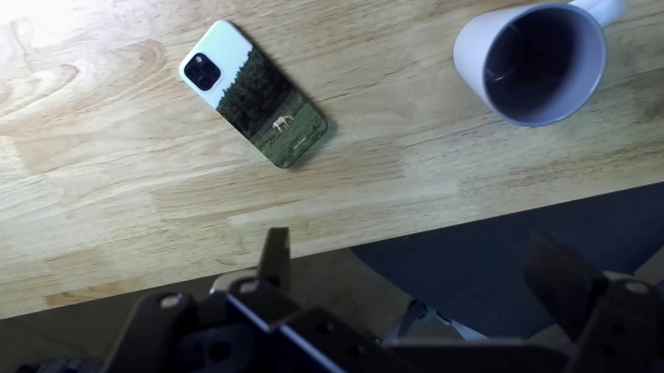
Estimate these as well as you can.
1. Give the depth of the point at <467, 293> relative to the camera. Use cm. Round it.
81 cm
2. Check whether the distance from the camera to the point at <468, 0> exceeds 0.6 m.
no
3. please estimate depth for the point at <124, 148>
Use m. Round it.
0.48 m
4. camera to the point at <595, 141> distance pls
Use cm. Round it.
46 cm
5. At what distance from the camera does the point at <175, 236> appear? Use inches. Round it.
20 in
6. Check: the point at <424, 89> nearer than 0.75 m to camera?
yes
